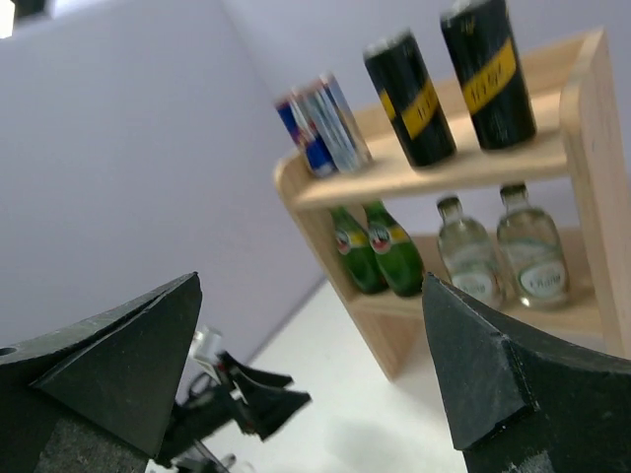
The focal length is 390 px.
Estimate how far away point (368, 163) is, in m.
0.55
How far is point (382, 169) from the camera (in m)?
0.52
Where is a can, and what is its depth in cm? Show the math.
Pixel: (476, 27)
Opposite edges: (459, 80), (520, 65)
Size in the image = √((520 - 459)² + (80 - 65)²) = 63 px
Real size ≈ 5.6 cm
Distance = focal length · real size / size in the image = 390 · 5.6 / 63 = 34.7 cm
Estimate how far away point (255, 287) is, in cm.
105.0
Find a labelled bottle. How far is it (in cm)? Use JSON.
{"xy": [528, 240], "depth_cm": 43.3}
